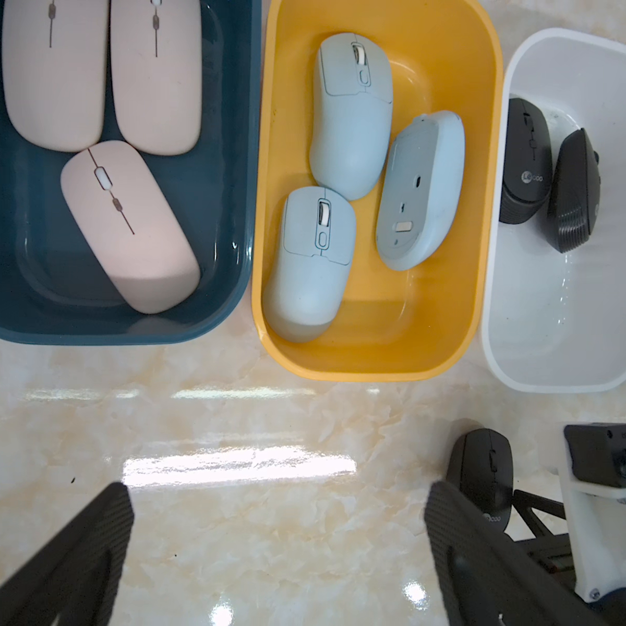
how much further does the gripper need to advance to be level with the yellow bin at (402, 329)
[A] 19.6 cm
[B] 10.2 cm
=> A
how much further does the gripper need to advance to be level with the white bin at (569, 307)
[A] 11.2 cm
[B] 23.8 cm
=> B
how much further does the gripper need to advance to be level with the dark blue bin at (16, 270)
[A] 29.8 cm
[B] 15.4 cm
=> B
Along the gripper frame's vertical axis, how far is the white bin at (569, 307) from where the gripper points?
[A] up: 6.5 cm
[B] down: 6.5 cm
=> B
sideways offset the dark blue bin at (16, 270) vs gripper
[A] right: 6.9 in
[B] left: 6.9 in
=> B
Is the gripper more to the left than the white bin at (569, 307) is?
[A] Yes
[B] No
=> A
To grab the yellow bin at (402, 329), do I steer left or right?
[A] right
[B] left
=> A
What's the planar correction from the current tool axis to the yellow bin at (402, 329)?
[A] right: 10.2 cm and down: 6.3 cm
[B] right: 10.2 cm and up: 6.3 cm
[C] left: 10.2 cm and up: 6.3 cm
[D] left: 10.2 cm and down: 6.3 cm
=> A
